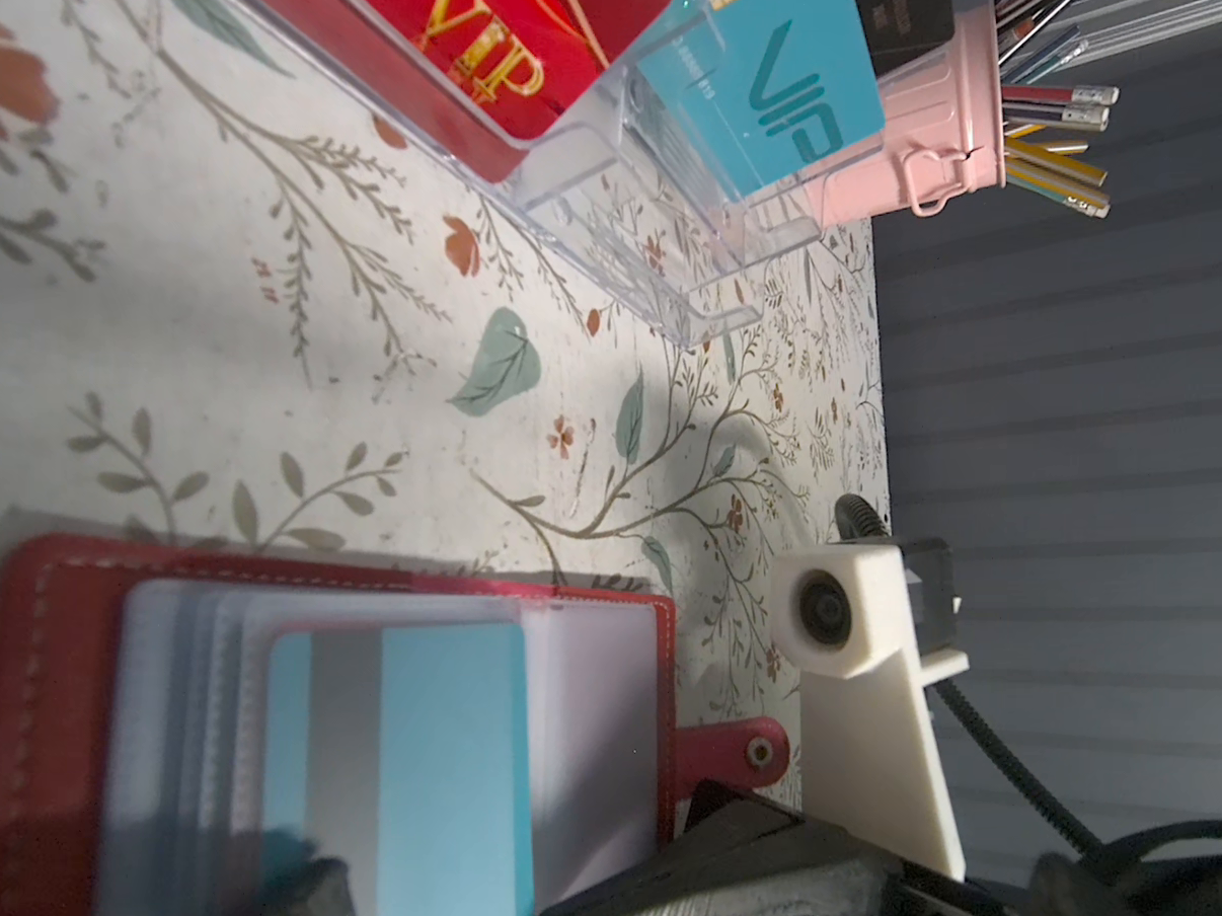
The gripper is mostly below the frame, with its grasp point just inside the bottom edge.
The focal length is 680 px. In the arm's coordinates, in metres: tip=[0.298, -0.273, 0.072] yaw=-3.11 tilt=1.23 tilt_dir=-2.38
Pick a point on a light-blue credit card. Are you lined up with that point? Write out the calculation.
Light-blue credit card: pixel (449, 794)
Where the gripper would land if lowered vertically: (420, 863)
Error right in the image ≈ 0.006 m
Error up in the image ≈ 0.009 m
Image right, in the arm's axes = (cos(yaw), sin(yaw)) = (cos(-3.11), sin(-3.11)) = (-1.000, -0.032)
Image up, in the arm's axes = (-sin(yaw), cos(yaw)) = (0.032, -1.000)
Move = error right × image right + error up × image up = 0.006 × (-1.000, -0.032) + 0.009 × (0.032, -1.000) = (-0.006, -0.009) m
New position = tip + move = (0.298, -0.273) + (-0.006, -0.009) = (0.292, -0.282) m
Distance to move = √((-0.006)² + (-0.009)²) = 0.011 m
Lined up (within 0.02 m)? 0.011 < 0.02, so yes
